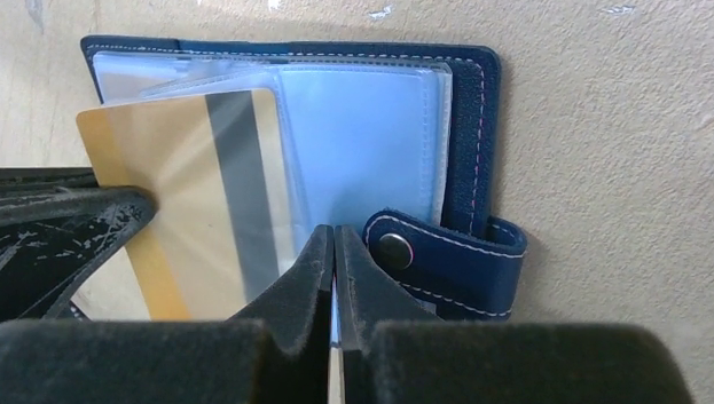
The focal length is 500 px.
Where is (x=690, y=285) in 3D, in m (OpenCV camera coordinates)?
(0.071, 0.018, 0.108)

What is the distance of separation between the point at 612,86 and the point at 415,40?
0.153 ft

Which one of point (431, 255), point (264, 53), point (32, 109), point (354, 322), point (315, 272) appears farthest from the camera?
point (32, 109)

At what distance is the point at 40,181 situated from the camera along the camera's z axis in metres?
0.130

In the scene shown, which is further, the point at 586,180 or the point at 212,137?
the point at 212,137

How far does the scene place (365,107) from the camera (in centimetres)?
13.1

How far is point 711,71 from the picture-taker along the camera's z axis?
0.307 ft

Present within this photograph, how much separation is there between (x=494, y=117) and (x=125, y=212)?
10.4cm

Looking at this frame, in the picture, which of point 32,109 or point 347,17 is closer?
point 347,17

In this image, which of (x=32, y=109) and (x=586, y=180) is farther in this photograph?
(x=32, y=109)

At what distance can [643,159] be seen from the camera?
0.105 meters

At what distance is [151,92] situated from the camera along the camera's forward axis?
6.57 inches

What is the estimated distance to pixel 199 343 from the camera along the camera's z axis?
33mm

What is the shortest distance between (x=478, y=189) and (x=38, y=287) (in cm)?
12.0

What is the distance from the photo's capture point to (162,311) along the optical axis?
0.573 feet

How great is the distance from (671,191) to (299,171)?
94 mm

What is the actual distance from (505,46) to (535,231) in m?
0.045

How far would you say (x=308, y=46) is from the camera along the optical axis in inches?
5.55

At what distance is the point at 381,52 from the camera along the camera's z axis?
12.7cm

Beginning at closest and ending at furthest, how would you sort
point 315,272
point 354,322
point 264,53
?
point 354,322 < point 315,272 < point 264,53

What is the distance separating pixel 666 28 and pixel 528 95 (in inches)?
1.13

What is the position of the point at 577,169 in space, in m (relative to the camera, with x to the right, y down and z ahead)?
(0.049, -0.007, 0.113)

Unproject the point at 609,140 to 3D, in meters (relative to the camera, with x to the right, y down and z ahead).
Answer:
(0.054, -0.013, 0.107)
